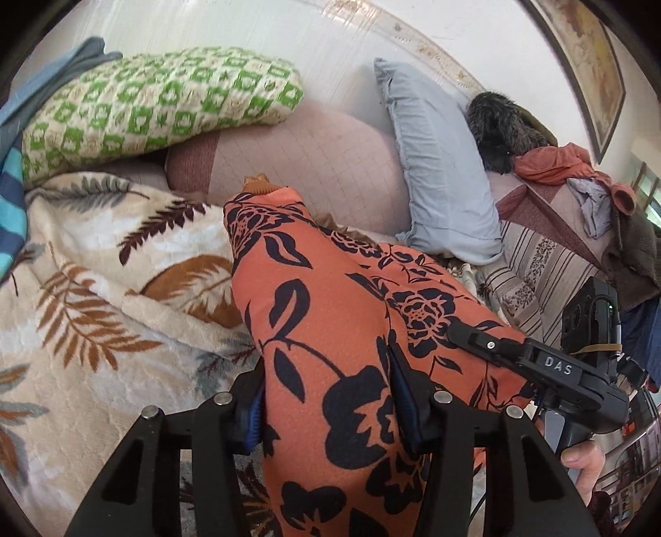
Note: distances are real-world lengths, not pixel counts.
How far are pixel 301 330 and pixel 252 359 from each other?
153mm

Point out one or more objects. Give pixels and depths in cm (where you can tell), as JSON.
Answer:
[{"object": "big cushion", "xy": [314, 165], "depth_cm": 45.8}, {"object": "blanket", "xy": [103, 289]}, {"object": "patterned pillow", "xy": [157, 108], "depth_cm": 23.4}, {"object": "garment", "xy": [331, 331], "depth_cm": 9.8}]

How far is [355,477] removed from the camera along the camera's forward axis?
63 mm

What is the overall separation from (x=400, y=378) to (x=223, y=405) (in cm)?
6.5

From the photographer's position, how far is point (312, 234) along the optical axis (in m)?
0.155

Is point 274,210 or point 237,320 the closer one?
point 274,210

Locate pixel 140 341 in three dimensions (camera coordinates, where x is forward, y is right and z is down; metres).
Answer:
(0.182, -0.174, 0.053)

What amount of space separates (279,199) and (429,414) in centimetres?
19.7

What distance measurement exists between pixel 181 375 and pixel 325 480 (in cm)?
17.9

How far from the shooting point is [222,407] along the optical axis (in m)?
0.071

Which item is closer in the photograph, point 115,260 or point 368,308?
point 368,308

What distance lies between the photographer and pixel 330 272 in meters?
0.124

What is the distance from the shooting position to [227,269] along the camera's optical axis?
0.293 metres

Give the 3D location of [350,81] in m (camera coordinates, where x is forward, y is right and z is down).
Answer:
(0.569, 0.061, -0.599)

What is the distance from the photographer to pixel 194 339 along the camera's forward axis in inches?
8.06

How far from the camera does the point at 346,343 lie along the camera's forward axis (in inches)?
3.71

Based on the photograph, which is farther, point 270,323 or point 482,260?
point 482,260

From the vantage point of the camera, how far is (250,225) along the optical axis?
0.174 m
